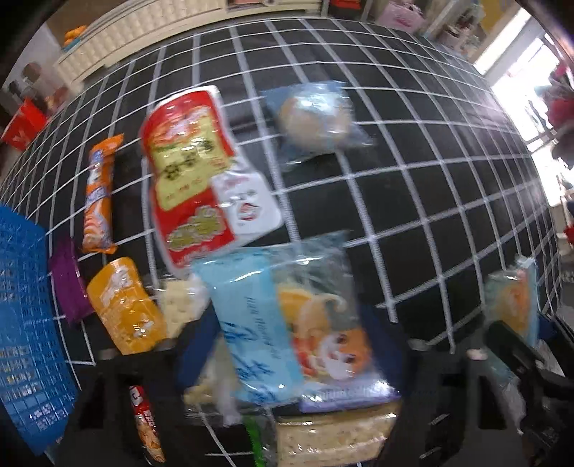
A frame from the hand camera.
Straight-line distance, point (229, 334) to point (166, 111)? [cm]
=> about 16.3 cm
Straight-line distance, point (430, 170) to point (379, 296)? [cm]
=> about 11.5 cm
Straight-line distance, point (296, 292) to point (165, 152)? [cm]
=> about 12.3 cm
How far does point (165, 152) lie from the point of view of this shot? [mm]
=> about 123 mm
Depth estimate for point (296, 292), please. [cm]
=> about 10.0 cm
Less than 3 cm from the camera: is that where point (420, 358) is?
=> no
